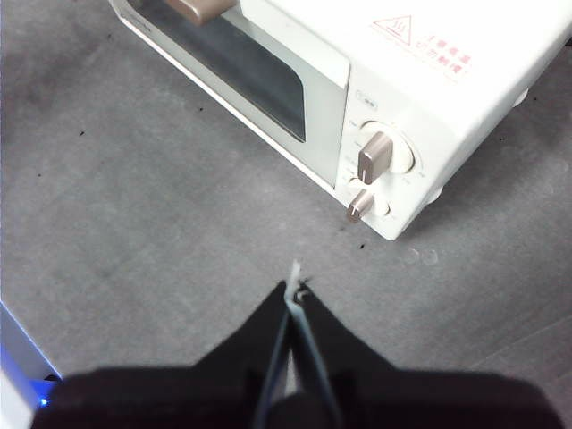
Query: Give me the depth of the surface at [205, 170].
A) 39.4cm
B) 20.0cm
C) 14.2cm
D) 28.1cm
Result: A
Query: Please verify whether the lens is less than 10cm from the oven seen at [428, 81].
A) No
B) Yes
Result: A
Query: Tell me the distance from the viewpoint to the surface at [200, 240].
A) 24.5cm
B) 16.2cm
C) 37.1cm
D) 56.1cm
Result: C
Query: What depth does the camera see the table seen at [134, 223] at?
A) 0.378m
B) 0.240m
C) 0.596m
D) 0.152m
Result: A
